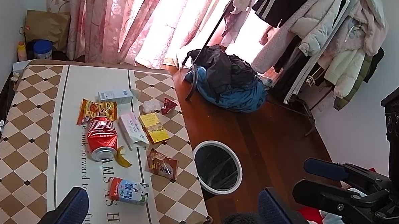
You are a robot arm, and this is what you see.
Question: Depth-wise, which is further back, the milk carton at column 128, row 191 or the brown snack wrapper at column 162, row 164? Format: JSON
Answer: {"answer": "brown snack wrapper"}

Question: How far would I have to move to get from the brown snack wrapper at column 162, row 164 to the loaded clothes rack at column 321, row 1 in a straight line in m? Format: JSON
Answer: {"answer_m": 1.265}

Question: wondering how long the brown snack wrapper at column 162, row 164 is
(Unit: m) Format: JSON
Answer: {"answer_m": 0.090}

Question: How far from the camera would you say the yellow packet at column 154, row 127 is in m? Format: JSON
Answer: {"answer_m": 0.620}

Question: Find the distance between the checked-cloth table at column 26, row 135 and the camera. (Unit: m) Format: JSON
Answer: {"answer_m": 0.460}

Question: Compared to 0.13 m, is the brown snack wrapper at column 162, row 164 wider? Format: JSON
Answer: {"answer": false}

